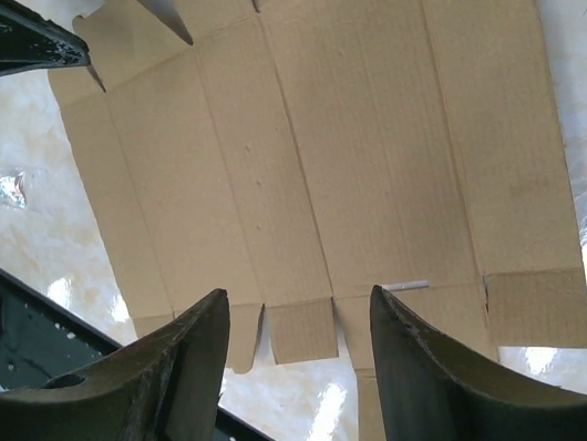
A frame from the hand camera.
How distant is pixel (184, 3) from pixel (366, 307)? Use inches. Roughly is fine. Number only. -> 9
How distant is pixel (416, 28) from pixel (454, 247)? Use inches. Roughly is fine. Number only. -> 5
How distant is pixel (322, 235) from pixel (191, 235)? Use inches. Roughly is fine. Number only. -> 4
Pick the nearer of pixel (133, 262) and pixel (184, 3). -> pixel (184, 3)
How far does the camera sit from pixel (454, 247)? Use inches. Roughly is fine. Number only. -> 9
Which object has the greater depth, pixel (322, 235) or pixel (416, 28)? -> pixel (322, 235)
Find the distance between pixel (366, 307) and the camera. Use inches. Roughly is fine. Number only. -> 11
